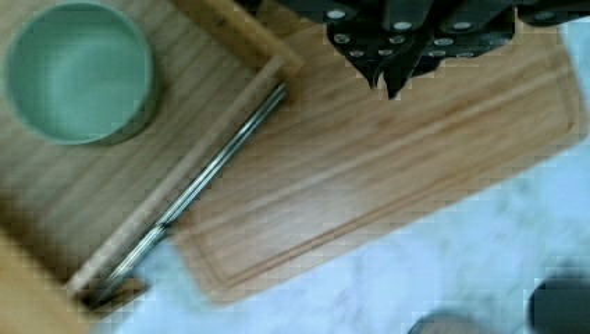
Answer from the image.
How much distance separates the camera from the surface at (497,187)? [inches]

I'd say 15.9 in.

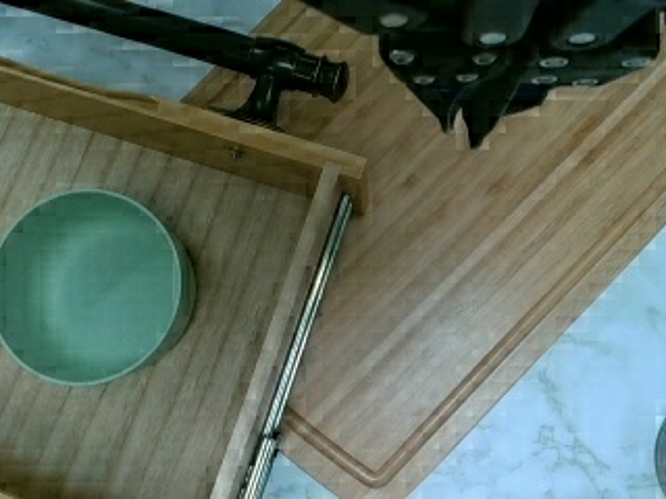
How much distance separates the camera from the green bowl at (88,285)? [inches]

I'd say 16.4 in.

